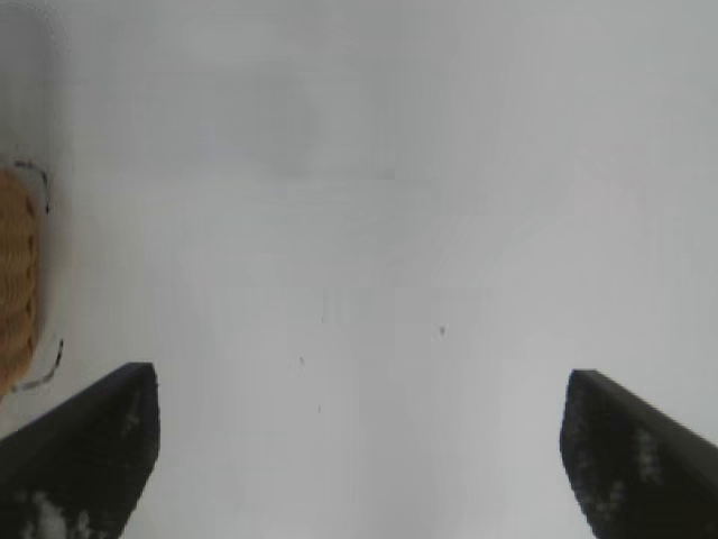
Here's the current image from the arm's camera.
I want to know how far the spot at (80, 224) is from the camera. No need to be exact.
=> 36 centimetres
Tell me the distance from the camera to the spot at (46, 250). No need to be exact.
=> 36 centimetres
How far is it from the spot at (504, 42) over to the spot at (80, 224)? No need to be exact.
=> 28 centimetres
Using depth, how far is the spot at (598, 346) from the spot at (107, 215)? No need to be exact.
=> 31 centimetres
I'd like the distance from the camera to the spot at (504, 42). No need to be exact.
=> 35 centimetres
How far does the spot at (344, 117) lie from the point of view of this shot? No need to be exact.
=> 35 centimetres
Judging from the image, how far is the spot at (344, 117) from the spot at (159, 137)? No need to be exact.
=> 11 centimetres
